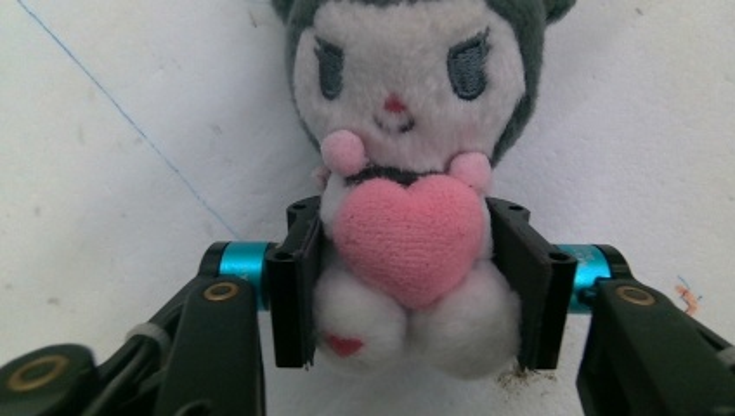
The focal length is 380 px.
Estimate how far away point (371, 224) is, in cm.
6.8
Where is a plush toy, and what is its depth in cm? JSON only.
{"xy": [415, 70], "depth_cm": 7.0}
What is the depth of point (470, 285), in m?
0.065
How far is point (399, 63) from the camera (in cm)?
7.0
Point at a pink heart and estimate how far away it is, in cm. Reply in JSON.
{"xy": [409, 229], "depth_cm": 6.8}
